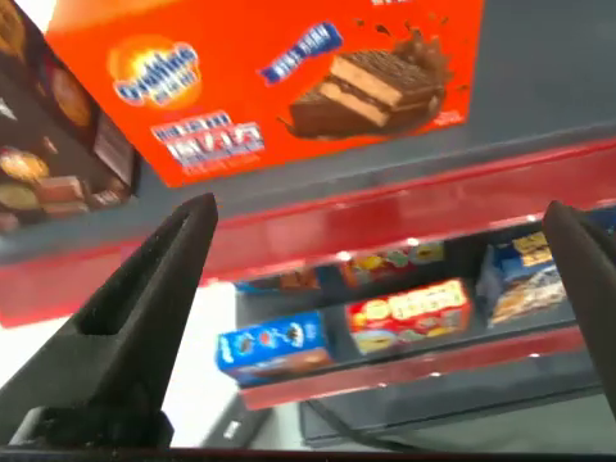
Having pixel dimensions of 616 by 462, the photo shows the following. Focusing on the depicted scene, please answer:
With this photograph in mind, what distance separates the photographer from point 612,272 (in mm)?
88

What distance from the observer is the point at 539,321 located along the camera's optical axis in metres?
0.545

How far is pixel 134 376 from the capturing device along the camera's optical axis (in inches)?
3.14

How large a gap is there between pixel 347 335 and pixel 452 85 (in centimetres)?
43.8

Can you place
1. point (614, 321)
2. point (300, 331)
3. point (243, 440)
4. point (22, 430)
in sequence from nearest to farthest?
point (22, 430) → point (614, 321) → point (300, 331) → point (243, 440)

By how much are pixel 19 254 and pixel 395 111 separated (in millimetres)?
223

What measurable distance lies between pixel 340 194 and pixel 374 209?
0.80 inches

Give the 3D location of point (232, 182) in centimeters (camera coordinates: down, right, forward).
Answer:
(-2.7, -4.1, 24.5)

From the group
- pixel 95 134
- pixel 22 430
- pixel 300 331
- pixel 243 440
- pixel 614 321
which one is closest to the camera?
pixel 22 430

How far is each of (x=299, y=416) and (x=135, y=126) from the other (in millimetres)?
840

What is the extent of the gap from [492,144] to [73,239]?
0.781ft

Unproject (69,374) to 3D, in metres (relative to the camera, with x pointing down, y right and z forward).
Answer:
(0.023, -0.039, 0.072)

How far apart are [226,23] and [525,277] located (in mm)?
405

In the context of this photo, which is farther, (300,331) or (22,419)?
(300,331)

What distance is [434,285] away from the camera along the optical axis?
0.518 m

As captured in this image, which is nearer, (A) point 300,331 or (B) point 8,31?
(B) point 8,31

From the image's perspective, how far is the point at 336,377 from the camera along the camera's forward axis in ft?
1.888

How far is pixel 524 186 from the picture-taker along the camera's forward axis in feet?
0.743

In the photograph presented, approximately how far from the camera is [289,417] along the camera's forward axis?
3.275 feet

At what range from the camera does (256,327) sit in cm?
53.5

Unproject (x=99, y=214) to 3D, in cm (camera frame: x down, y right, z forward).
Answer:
(-0.9, -11.7, 25.2)

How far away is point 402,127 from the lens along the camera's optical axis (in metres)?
0.231

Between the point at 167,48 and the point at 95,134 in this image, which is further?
the point at 95,134
